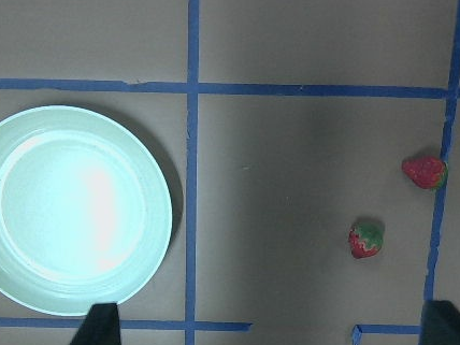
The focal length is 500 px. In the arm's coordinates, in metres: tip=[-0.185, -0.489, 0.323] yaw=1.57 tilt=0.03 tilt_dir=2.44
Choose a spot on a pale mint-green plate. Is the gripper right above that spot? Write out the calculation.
Pale mint-green plate: pixel (66, 207)
Spot straight below the gripper: (246, 173)
Offset right in the image ≈ -0.173 m
Offset up in the image ≈ -0.030 m
Image right, in the arm's axes = (cos(yaw), sin(yaw)) = (cos(1.57), sin(1.57)) = (0.001, 1.000)
Image up, in the arm's axes = (-sin(yaw), cos(yaw)) = (-1.000, 0.001)
Move = offset right × image right + offset up × image up = -0.173 × (0.001, 1.000) + (-0.030) × (-1.000, 0.001) = (0.030, -0.173) m
Goal = tip + move = (-0.185, -0.489) + (0.030, -0.173) = (-0.155, -0.662) m
Length of the move = √(0.030² + (-0.173)²) = 0.176 m
Lined up (within 0.02 m)? 0.176 ≥ 0.02, so no
